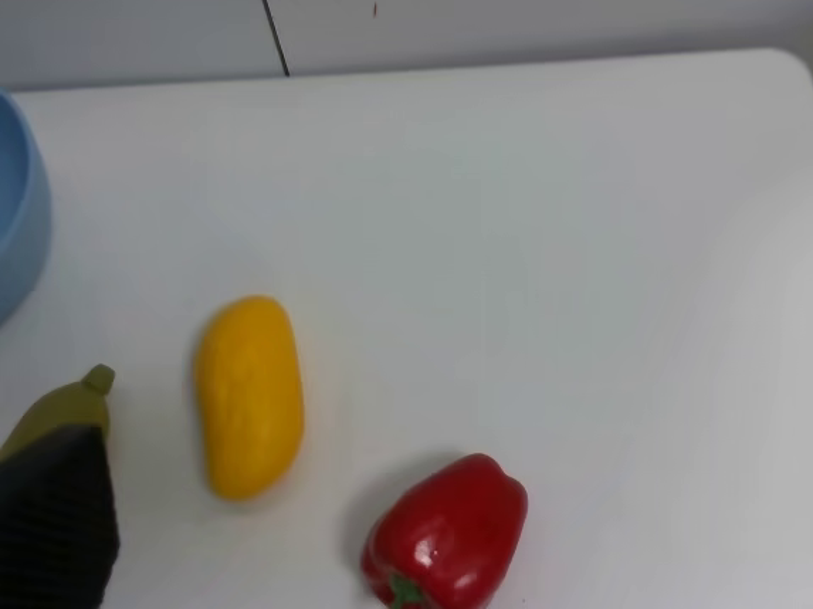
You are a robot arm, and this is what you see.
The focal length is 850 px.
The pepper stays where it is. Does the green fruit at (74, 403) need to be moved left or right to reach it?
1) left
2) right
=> 2
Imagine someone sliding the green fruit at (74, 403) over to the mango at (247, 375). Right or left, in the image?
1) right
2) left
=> 1
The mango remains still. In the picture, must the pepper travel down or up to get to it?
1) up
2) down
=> 1
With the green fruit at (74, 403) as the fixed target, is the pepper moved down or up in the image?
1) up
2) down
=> 1
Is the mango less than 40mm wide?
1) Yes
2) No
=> 2
